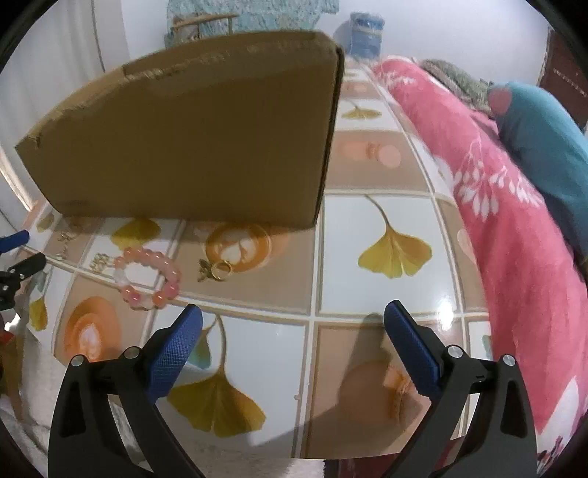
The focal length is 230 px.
the surface at (x=224, y=122) to the surface at (x=395, y=214) dist - 5.0 in
pixel of the cardboard box - (x=191, y=136)
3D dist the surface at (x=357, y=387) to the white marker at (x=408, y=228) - not in frame
the table at (x=386, y=294) camera range - 4.8 in
larger camera distance the surface at (x=148, y=253) or the surface at (x=423, y=88) - the surface at (x=423, y=88)
